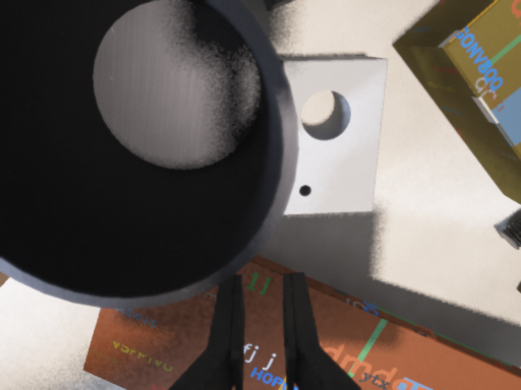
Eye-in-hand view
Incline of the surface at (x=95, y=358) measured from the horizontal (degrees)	13
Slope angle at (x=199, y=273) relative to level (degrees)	90
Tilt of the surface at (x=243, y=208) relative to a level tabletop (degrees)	90
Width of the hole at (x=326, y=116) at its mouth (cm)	1.9
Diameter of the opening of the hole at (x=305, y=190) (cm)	0.5
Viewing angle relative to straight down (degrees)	23
